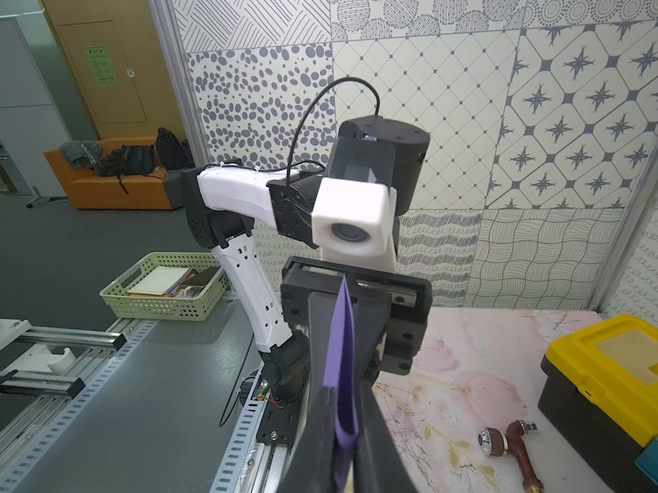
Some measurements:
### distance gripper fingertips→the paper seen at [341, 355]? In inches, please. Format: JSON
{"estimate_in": 0.6}

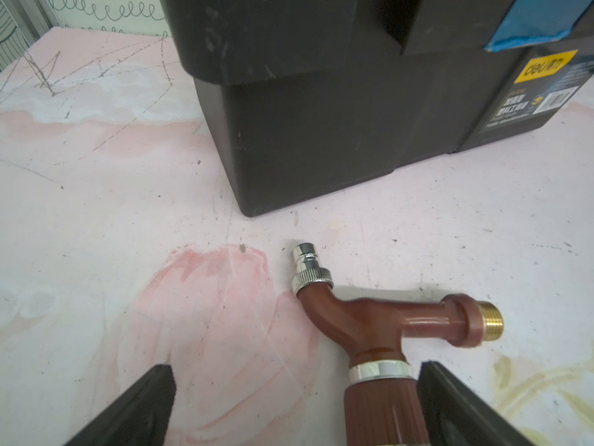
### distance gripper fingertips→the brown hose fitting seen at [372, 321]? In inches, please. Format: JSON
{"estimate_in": 2.2}

